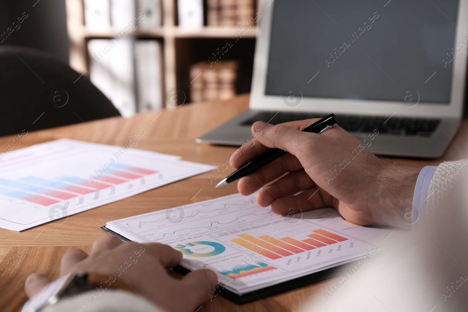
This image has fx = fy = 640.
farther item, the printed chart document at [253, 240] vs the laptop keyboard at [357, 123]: the laptop keyboard
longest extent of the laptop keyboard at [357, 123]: 29 centimetres
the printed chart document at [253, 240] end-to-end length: 26 centimetres
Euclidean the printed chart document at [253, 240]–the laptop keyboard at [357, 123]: 41 centimetres
